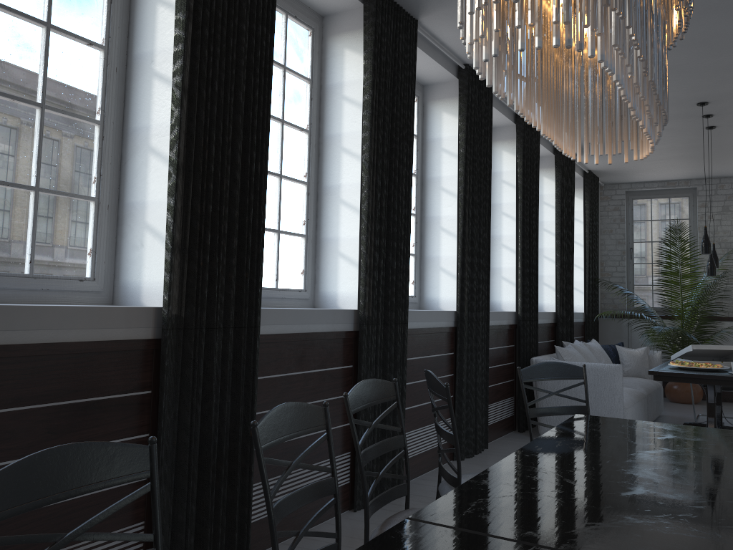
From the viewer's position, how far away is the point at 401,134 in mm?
4352

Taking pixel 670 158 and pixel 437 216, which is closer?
pixel 437 216

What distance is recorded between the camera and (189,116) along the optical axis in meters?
2.75

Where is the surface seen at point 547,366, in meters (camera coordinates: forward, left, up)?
(3.52, -1.00, -0.65)

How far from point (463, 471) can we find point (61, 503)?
127 inches

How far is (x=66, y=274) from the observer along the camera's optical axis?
8.84 ft

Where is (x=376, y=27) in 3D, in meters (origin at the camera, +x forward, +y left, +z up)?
(4.10, -0.07, 1.43)

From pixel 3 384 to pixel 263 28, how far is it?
6.53 ft

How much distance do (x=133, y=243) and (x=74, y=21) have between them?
3.25 ft

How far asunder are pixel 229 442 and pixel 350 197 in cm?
177

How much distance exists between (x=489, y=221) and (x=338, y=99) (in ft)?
7.16

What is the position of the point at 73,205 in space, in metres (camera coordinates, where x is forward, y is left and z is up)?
(2.73, 1.26, 0.19)

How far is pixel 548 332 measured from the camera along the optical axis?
7.63 metres

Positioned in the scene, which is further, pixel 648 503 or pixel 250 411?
pixel 250 411

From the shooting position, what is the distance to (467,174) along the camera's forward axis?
17.7 feet

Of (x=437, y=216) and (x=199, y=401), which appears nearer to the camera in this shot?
(x=199, y=401)

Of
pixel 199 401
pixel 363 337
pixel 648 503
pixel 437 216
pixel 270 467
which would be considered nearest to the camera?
pixel 648 503

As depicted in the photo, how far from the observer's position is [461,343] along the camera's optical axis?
17.2 ft

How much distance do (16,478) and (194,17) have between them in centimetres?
218

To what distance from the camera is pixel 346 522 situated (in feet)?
11.9

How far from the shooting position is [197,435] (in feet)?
8.91

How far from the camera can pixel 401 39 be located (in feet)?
14.3

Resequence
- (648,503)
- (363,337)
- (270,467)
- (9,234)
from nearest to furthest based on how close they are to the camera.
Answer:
(648,503) → (9,234) → (270,467) → (363,337)
